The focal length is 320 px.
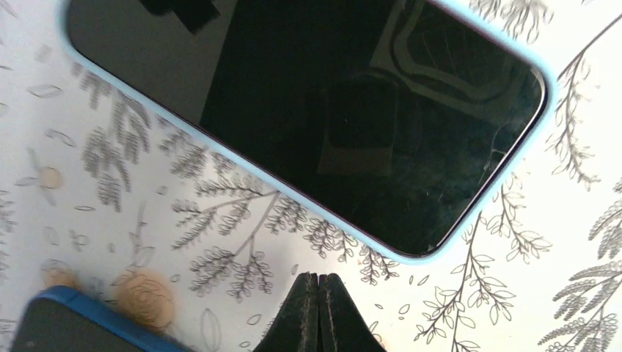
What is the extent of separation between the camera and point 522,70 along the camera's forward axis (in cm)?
9.1

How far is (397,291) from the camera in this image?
122mm

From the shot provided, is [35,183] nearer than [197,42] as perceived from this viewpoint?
No

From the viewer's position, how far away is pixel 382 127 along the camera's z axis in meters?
0.099

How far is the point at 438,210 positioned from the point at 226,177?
3.02 inches

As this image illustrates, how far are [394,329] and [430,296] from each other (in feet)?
0.065

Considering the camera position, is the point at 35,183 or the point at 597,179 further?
the point at 35,183

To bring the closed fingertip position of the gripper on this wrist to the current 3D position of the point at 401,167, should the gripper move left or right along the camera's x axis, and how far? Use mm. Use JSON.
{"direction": "right", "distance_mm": 26}

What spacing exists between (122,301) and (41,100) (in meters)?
0.088

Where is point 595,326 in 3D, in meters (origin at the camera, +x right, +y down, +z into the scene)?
(0.104, 0.056, 0.116)

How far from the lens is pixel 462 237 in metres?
0.115

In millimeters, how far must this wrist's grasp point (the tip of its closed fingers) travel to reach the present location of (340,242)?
28

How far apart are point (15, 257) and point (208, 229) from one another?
0.092m

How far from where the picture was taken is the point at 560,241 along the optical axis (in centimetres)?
11.1

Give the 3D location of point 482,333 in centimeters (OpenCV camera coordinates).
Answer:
(6.6, 6.1, 12.1)

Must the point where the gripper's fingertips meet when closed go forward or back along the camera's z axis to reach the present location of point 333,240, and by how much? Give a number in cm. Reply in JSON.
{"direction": "forward", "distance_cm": 2.6}

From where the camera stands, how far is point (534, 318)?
118 mm

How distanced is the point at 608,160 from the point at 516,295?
5.6 centimetres

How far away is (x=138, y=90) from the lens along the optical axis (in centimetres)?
10.7

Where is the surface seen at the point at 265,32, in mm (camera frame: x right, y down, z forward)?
(-15, -44, 98)

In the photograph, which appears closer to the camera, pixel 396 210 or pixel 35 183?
pixel 396 210

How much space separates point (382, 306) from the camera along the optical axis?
0.124m

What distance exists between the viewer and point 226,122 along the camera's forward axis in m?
0.105

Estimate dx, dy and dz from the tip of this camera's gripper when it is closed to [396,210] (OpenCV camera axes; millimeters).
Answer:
(26, -23, 8)
